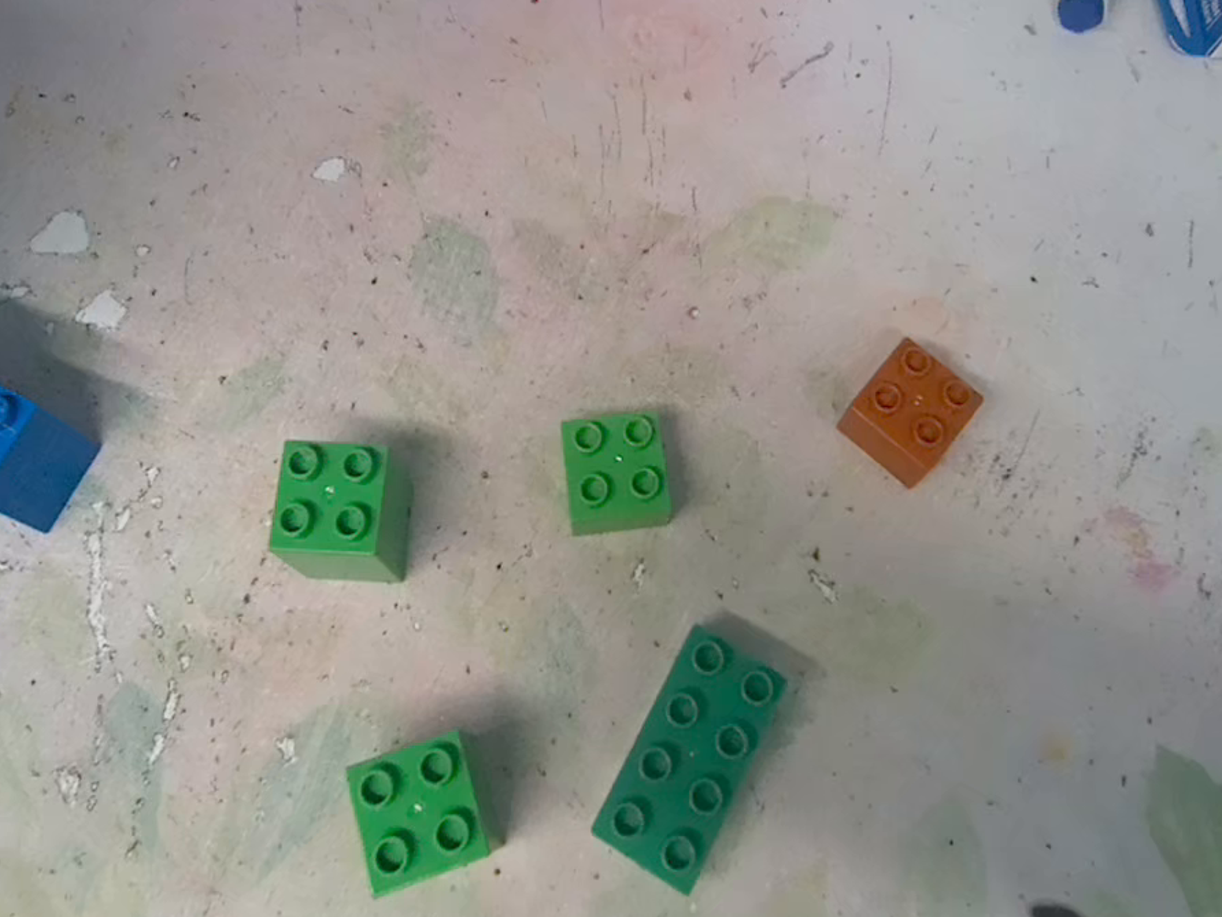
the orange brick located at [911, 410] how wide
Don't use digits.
three centimetres
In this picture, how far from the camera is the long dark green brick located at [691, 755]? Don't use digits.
twenty-six centimetres
